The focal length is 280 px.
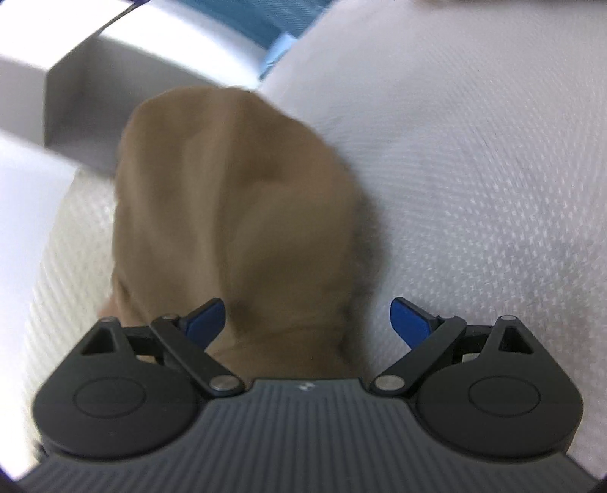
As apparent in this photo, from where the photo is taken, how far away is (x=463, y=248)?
0.581ft

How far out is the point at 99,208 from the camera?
3.366 ft

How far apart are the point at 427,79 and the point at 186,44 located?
1.555 m

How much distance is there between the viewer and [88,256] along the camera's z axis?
3.029 ft

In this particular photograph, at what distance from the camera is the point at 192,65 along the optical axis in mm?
1134

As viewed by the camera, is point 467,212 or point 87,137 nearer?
point 467,212

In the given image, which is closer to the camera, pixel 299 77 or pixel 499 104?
pixel 499 104

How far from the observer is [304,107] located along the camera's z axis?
44.4 cm

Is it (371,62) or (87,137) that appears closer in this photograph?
(371,62)

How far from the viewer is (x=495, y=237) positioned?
157mm

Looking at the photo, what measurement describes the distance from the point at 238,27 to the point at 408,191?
2.101 meters

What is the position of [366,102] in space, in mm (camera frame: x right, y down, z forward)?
(69, -175, 311)

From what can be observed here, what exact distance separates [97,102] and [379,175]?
1656mm

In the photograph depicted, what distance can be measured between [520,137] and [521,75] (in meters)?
0.066

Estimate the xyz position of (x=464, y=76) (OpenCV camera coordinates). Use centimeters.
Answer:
(14.5, -15.9, 20.3)

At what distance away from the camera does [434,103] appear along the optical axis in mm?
227

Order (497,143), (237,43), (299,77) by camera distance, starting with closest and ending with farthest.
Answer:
(497,143), (299,77), (237,43)

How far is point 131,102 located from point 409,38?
1.494 m

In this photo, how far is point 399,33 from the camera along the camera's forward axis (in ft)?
0.964

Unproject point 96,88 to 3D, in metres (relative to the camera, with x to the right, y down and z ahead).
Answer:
(-1.140, -0.839, 1.010)

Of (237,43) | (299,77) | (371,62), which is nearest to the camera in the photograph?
(371,62)

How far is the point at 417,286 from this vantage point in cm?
19.7

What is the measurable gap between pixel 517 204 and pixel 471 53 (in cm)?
17.0
